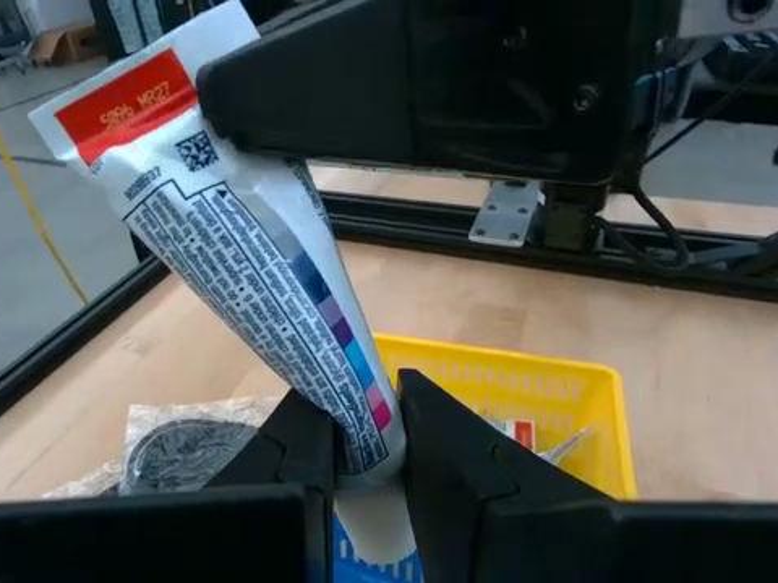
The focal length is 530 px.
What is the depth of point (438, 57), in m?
0.085
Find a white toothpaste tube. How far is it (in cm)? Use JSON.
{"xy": [218, 204], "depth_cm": 7.7}
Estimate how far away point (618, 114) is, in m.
0.089
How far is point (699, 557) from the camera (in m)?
0.036
